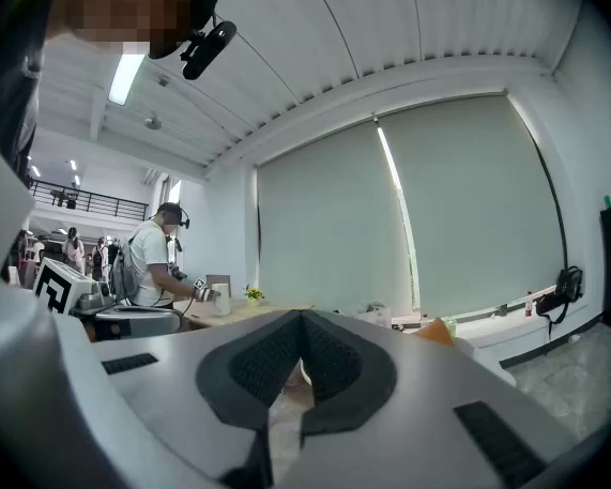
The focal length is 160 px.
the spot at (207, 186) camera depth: 105.9 in
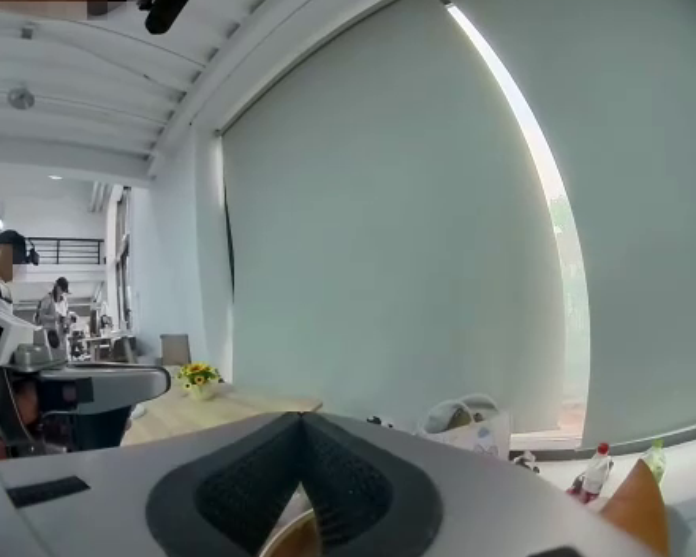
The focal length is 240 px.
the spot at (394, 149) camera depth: 38.8 in
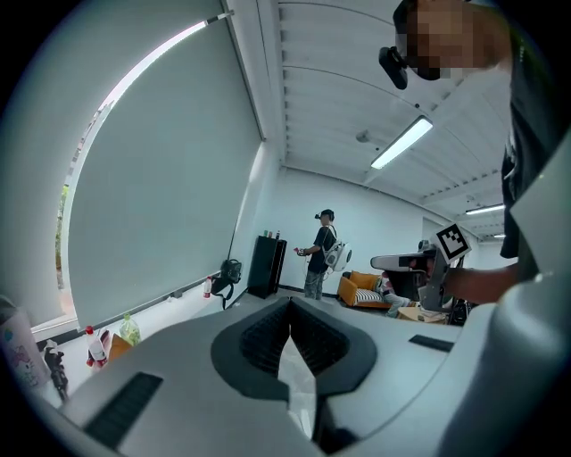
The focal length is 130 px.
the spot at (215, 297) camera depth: 45.0 in
